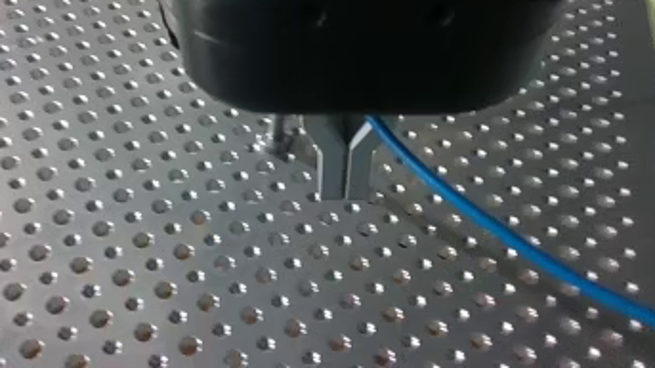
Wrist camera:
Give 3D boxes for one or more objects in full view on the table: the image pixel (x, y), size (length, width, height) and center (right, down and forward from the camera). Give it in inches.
1. small metal bolt: [277, 140]; [0.6, 0.3, 0.8]; [-1.0, -1.0, 12.0] in

